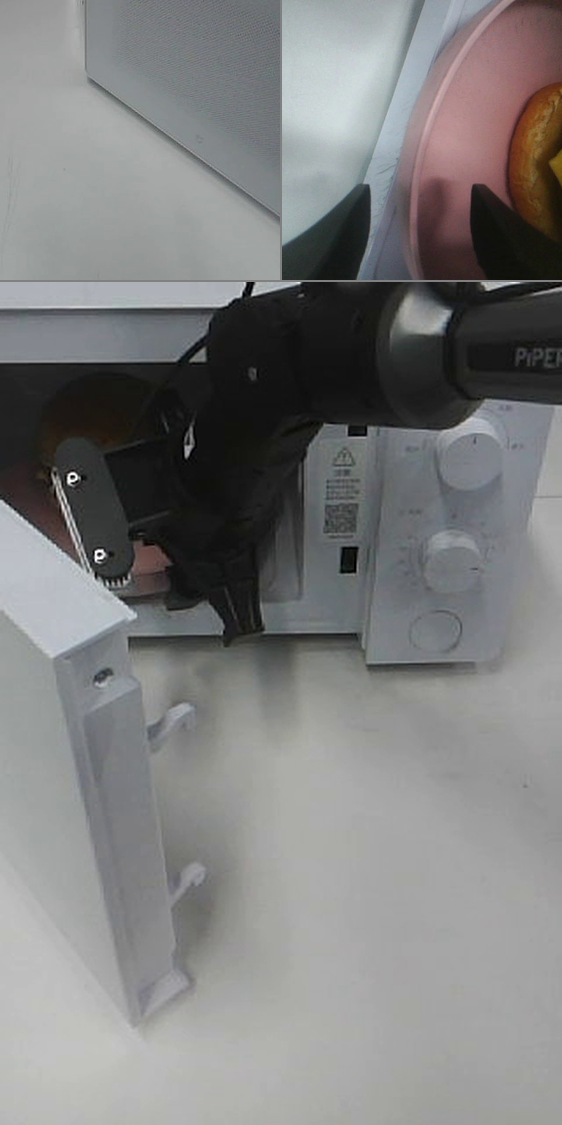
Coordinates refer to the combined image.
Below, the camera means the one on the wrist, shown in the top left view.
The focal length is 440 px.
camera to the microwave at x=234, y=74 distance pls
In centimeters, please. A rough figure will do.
Its depth is about 37 cm.
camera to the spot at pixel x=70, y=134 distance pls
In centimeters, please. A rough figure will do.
Its depth is about 49 cm.
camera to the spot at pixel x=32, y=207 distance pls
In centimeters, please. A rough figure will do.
Its depth is about 43 cm.
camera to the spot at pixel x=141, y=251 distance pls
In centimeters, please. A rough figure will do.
Its depth is about 41 cm.
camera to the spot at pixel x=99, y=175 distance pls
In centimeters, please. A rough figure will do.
Its depth is about 46 cm.
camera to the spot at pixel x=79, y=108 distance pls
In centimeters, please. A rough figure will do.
Its depth is about 52 cm.
